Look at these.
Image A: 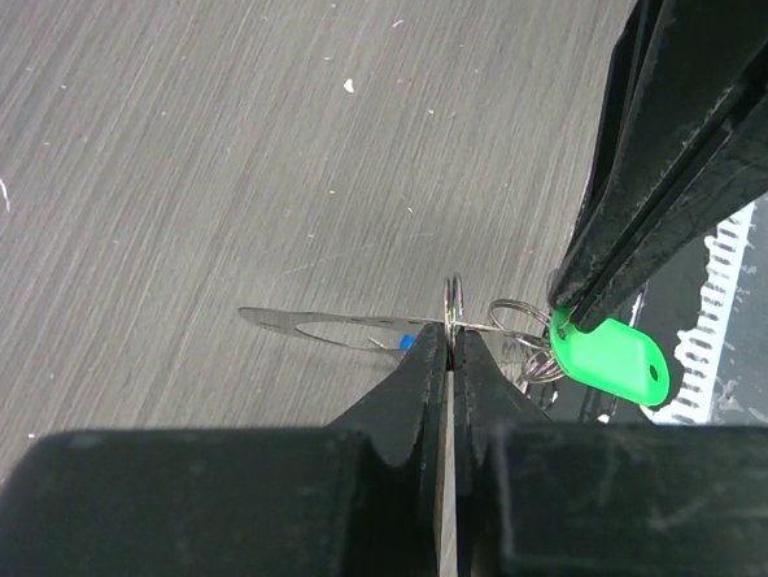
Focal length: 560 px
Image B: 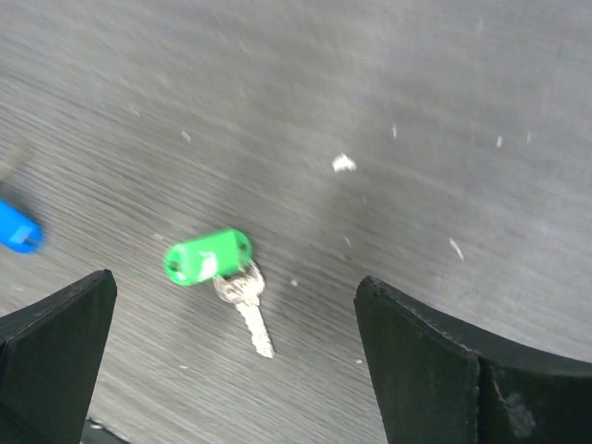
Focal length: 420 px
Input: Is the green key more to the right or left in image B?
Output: Left
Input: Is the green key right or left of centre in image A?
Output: Right
